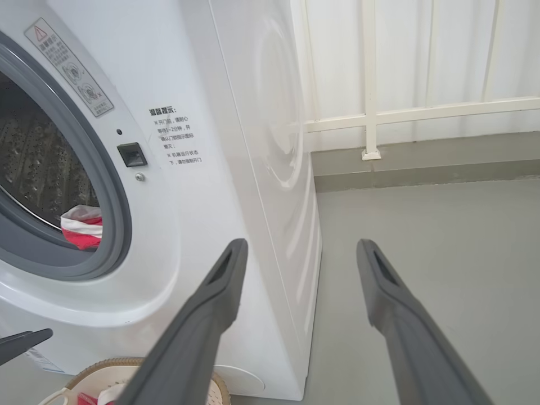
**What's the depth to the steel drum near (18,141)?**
0.502 m

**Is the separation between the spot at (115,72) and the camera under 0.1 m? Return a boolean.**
false

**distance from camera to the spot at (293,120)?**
0.484 m

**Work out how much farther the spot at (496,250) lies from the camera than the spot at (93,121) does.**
0.384 m

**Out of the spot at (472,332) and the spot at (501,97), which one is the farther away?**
the spot at (501,97)

